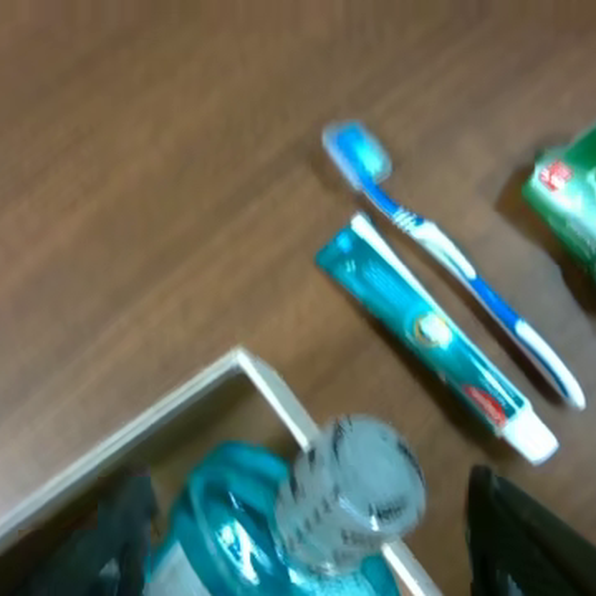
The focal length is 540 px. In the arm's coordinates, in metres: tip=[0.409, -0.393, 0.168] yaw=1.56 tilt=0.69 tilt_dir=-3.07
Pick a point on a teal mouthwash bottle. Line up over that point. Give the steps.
Teal mouthwash bottle: at (235, 522)
Going straight down, the gripper lands at: (316, 472)
Offset right in the image: about -0.026 m
Offset up in the image: about -0.017 m
Image right, in the arm's axes = (cos(yaw), sin(yaw)) = (cos(1.56), sin(1.56)) = (0.011, 1.000)
Image up, in the arm's axes = (-sin(yaw), cos(yaw)) = (-1.000, 0.011)
Move = offset right * image right + offset up * image up = -0.026 * (0.011, 1.000) + (-0.017) * (-1.000, 0.011) = (0.017, -0.026) m
Target = tip + move = (0.409, -0.393) + (0.017, -0.026) = (0.426, -0.419) m
Distance to move = sqrt(0.017^2 + (-0.026)^2) = 0.031 m
Lined up already (within 0.02 m)? 0.031 >= 0.02, so no
